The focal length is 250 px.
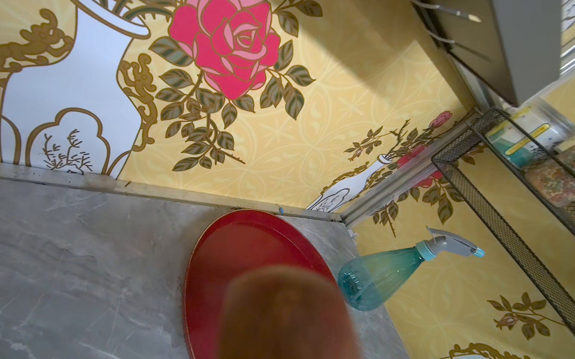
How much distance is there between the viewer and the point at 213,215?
0.41 meters

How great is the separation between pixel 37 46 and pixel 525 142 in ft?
2.19

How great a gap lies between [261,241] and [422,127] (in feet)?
1.32

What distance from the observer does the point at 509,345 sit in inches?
20.16

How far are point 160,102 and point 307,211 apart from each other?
451 millimetres

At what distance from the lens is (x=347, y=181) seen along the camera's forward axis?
62.5 cm

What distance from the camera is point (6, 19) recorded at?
0.19 metres

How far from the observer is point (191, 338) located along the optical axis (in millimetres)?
275

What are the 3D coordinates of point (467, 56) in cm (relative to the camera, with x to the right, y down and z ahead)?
(19.0, -12.3, 28.8)

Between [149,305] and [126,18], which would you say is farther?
[149,305]

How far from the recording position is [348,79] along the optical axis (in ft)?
1.25

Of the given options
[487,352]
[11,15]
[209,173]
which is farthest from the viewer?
[487,352]

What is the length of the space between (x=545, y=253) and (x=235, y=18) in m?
0.65

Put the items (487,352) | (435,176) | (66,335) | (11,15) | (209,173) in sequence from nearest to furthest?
(11,15), (66,335), (209,173), (487,352), (435,176)

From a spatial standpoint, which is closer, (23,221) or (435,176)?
(23,221)

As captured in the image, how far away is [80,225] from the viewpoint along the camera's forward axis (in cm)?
27.0

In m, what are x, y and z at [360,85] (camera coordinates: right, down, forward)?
(0.110, -0.135, 0.401)

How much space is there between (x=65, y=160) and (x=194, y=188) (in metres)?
0.18

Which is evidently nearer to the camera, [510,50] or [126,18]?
[510,50]

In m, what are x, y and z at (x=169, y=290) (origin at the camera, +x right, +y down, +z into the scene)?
(-0.149, 0.131, 0.296)

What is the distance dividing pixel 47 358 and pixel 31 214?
140mm

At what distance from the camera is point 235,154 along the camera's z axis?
409 millimetres

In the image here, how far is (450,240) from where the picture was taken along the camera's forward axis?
1.410 ft
